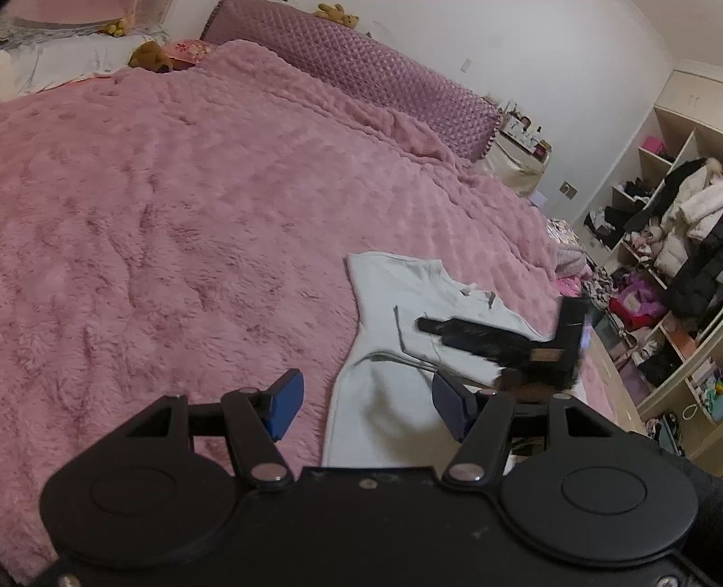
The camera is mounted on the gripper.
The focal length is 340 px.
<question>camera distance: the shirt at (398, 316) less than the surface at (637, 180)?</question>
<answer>Yep.</answer>
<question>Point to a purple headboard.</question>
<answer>(362, 77)</answer>
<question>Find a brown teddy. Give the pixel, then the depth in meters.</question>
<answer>(149, 57), 0.9 metres</answer>
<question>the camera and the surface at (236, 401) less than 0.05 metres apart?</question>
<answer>Nope.</answer>
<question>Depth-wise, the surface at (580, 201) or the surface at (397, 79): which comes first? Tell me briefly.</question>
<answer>The surface at (397, 79) is closer to the camera.</answer>
